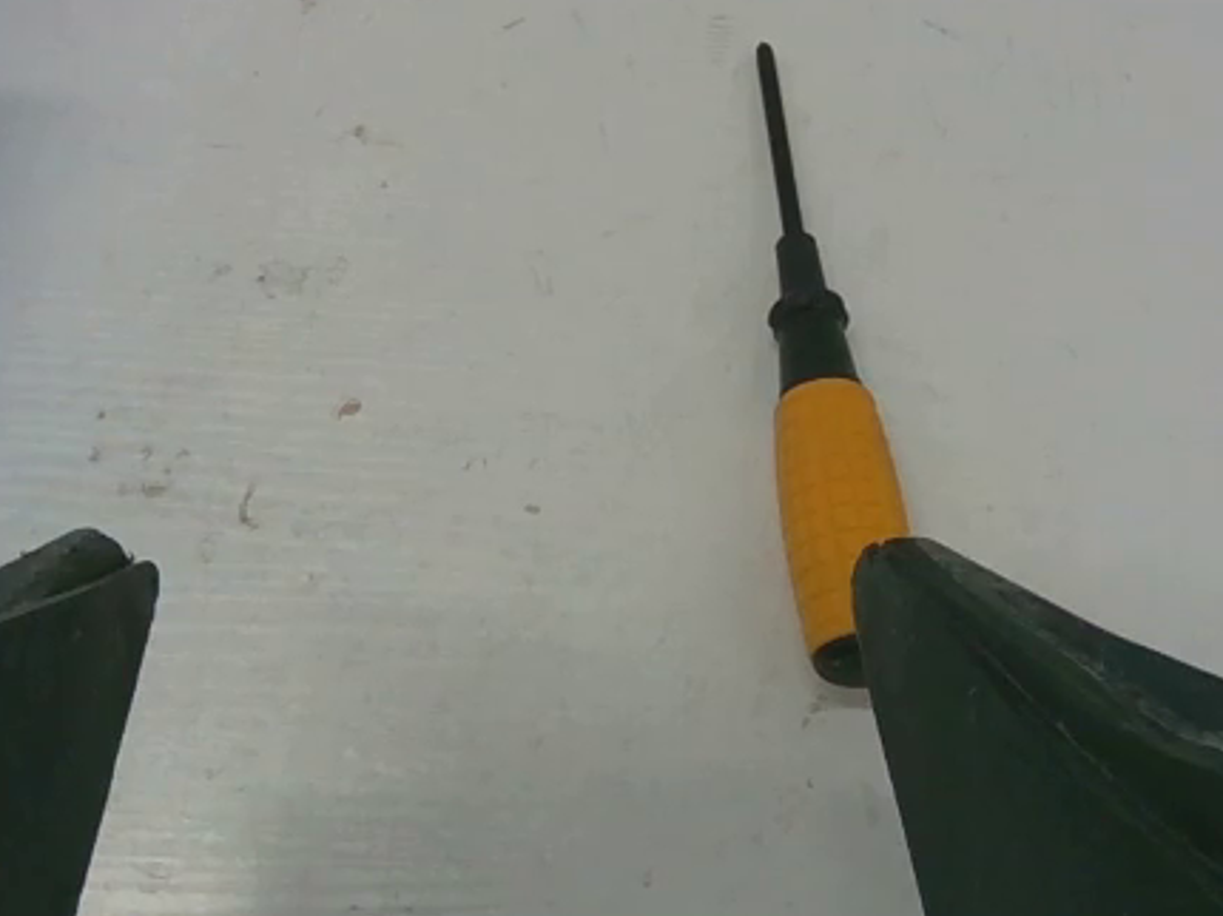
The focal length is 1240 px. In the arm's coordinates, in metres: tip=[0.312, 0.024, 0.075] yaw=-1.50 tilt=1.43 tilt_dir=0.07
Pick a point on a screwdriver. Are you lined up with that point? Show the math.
Screwdriver: at (837, 482)
Spot straight below the gripper: (500, 744)
Gap right in the image ~ 0.059 m
Gap up in the image ~ 0.041 m
Image right, in the arm's axes = (cos(yaw), sin(yaw)) = (cos(-1.50), sin(-1.50)) = (0.071, -0.997)
Image up, in the arm's axes = (-sin(yaw), cos(yaw)) = (0.997, 0.071)
Move = gap right * image right + gap up * image up = 0.059 * (0.071, -0.997) + 0.041 * (0.997, 0.071) = (0.045, -0.056) m
Target = tip + move = (0.312, 0.024) + (0.045, -0.056) = (0.357, -0.032) m
Distance to move = sqrt(0.045**2 + (-0.056)**2) = 0.072 m
Lined up (within 0.02 m)? 0.072 >= 0.02, so no
